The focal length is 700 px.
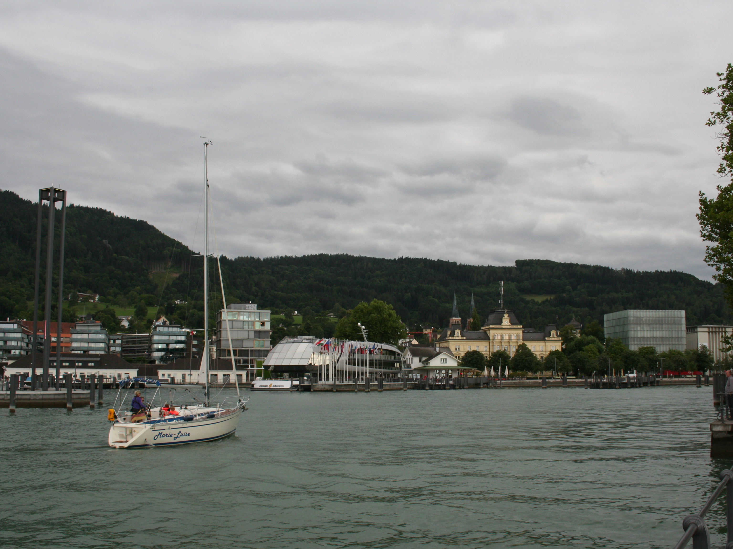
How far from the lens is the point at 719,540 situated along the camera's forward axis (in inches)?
503

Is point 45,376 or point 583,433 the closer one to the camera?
point 583,433

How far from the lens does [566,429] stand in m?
35.0

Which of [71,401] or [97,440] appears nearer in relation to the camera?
[97,440]

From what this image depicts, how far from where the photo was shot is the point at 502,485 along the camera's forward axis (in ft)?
61.3

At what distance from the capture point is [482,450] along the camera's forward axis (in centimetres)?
2613

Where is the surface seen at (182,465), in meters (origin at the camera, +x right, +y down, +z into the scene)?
(-6.03, 6.30, 23.21)

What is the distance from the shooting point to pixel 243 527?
1471 cm

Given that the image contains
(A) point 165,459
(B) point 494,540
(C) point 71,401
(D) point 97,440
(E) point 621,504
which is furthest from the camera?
(C) point 71,401

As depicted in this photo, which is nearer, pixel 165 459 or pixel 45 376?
pixel 165 459

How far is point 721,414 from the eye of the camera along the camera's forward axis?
21398 mm

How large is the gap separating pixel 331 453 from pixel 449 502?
9637 millimetres

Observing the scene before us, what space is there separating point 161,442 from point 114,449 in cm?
185

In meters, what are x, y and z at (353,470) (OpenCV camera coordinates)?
(-0.39, 6.00, 21.61)

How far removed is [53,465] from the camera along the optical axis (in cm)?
2354

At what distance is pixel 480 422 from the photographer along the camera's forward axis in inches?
1554

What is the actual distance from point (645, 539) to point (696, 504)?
11.6ft

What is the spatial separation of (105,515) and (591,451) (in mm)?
16973

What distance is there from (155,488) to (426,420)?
24.1 metres

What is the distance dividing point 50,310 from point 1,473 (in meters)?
29.2

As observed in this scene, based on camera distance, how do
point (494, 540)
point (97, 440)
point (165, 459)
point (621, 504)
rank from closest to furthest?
1. point (494, 540)
2. point (621, 504)
3. point (165, 459)
4. point (97, 440)

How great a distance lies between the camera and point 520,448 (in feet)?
87.1

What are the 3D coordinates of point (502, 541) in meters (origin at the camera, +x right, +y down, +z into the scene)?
(2.57, 5.05, 13.29)
